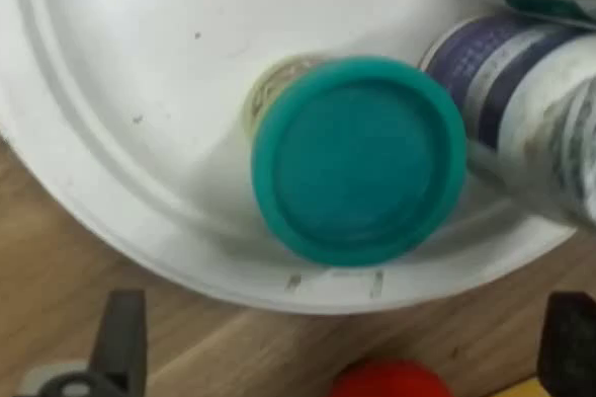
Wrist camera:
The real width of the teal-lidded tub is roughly 2.0 inches.
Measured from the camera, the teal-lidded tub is 6.9 inches away.
